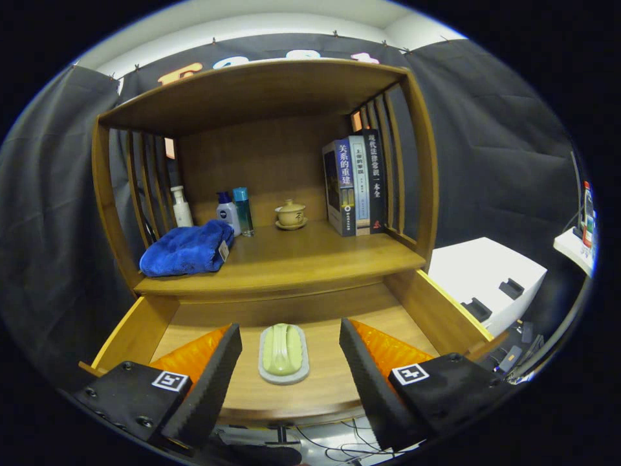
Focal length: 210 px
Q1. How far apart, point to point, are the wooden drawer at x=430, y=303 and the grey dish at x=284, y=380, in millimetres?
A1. 267 mm

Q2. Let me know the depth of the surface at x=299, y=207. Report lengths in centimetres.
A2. 57.4 cm

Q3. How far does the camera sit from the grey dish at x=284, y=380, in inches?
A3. 9.0 in

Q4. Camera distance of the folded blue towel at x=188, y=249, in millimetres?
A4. 346 mm

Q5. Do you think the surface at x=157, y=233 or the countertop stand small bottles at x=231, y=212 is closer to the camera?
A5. The surface at x=157, y=233

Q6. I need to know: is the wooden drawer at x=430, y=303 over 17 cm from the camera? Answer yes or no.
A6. Yes

